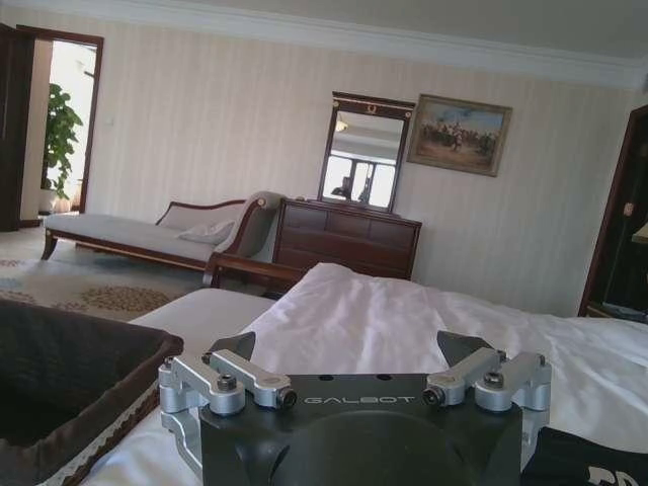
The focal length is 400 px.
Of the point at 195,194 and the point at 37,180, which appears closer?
the point at 195,194

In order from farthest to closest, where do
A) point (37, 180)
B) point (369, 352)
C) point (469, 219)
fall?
point (37, 180) > point (469, 219) > point (369, 352)

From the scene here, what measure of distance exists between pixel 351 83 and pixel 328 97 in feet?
0.782

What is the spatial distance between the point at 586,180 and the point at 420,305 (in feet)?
9.564

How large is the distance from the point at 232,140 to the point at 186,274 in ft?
4.262

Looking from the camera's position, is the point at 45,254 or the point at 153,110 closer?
the point at 45,254

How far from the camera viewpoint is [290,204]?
10.581 feet

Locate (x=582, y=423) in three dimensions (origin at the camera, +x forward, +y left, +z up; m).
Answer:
(0.675, -0.436, -0.299)

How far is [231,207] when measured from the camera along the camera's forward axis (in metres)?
3.564

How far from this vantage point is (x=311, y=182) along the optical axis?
3.653 metres

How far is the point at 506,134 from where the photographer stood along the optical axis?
3432mm

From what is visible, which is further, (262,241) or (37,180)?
(37,180)

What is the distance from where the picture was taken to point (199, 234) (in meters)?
3.123

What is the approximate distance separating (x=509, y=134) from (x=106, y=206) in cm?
378.7

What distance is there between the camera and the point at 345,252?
3.208m

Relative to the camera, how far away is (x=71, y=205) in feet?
15.471

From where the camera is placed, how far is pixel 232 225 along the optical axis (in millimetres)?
3103

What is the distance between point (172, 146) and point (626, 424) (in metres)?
3.856

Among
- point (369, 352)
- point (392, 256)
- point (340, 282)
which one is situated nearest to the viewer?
point (369, 352)

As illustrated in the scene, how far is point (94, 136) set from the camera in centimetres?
381.9

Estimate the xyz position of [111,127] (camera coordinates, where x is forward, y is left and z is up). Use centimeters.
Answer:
(379.8, 205.4, 115.9)

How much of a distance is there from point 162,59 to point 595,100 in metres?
3.847

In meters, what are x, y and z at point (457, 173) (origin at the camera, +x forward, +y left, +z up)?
(3.506, -1.148, 0.654)
